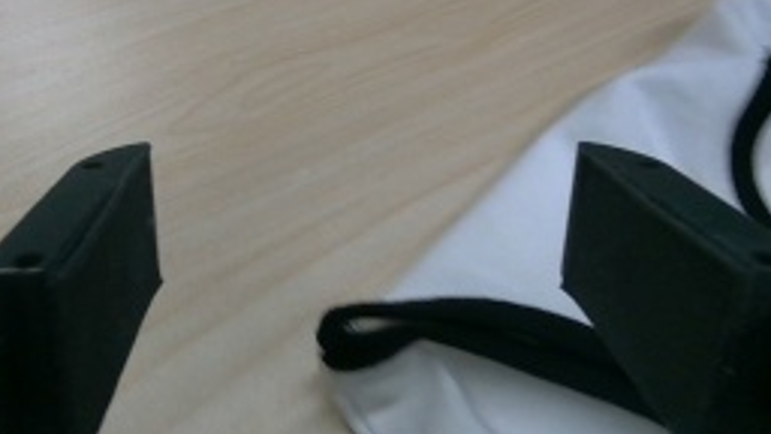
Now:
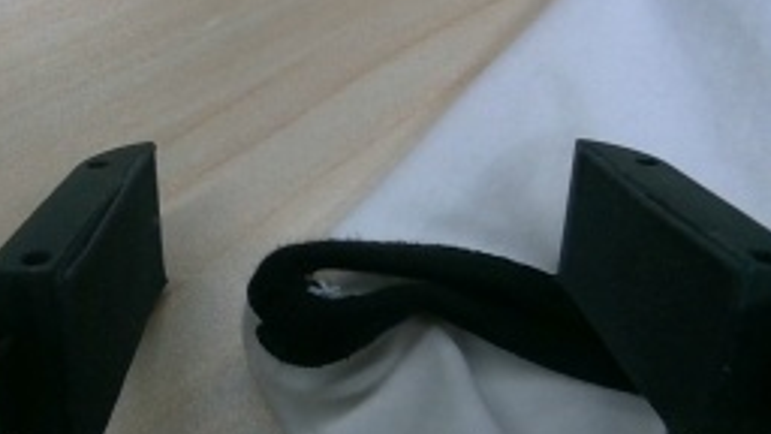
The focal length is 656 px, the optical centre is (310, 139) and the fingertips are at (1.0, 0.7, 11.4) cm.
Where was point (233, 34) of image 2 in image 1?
[315, 180]
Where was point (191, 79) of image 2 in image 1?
[288, 209]
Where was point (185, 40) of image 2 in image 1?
[284, 183]
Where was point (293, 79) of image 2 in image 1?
[355, 210]
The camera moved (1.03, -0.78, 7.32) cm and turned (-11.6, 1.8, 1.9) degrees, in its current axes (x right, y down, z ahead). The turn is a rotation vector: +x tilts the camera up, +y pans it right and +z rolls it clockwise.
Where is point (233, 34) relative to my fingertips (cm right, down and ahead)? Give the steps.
Same point in image 1: (315, 180)
Lens distortion: small
With the camera's turn undone = (315, 180) rotated by (11.6, -1.8, -1.9) degrees = (293, 47)
Disparity in x = 293 − 233 = 60 px
Pixels from centre = 293 − 310 = -17 px
Depth = (focal length × move right − pixels from centre × move ahead) ÷ disparity = (656 × 1.03 − (-17) × 7.32) ÷ 60 = (675.68 − (-124.44)) ÷ 60 = 800.12 ÷ 60 = 13.3 cm
Right of the camera = (x − centre x) × depth ÷ focal length = (233 − 310) × 13.3 ÷ 656 = -1.6 cm
Down from the camera = (y − centre y) × depth ÷ focal length = (34 − 139) × 13.3 ÷ 656 = -2.1 cm
Offset = (right, down, depth) − fingertips = (-1.6, -2.1, 13.3) − (1.0, 0.7, 11.4) = (-2.6, -2.8, 1.9) cm
If I closed now, would that point be between the fingertips? no
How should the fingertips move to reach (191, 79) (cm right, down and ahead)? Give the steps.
Same point in image 1: (288, 209)
Lens distortion: small
With the camera's turn undone = (288, 209) rotated by (11.6, -1.8, -1.9) degrees = (267, 77)
Disparity in x = 267 − 191 = 76 px
Pixels from centre = 267 − 310 = -43 px
Depth = (focal length × move right − pixels from centre × move ahead) ÷ disparity = (656 × 1.03 − (-43) × 7.32) ÷ 76 = (675.68 − (-314.76)) ÷ 76 = 990.44 ÷ 76 = 13.0 cm
Right of the camera = (x − centre x) × depth ÷ focal length = (191 − 310) × 13.0 ÷ 656 = -2.4 cm
Down from the camera = (y − centre y) × depth ÷ focal length = (79 − 139) × 13.0 ÷ 656 = -1.2 cm
Offset = (right, down, depth) − fingertips = (-2.4, -1.2, 13.0) − (1.0, 0.7, 11.4) = (-3.4, -1.9, 1.6) cm
If I closed now, would that point be between the fingertips? no
